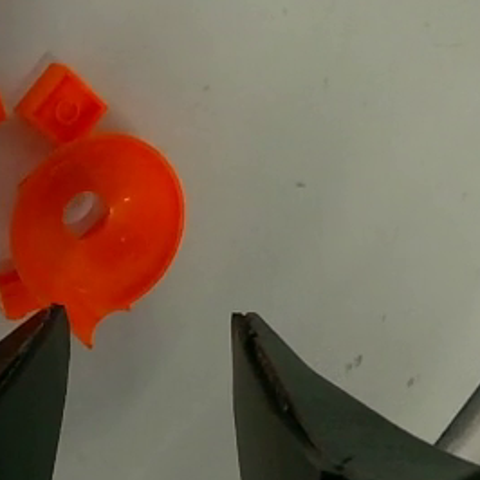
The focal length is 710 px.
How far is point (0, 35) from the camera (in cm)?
16.8
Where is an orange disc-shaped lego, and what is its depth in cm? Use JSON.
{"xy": [96, 226], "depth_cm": 18.7}
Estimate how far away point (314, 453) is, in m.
0.077
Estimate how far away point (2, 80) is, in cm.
17.1
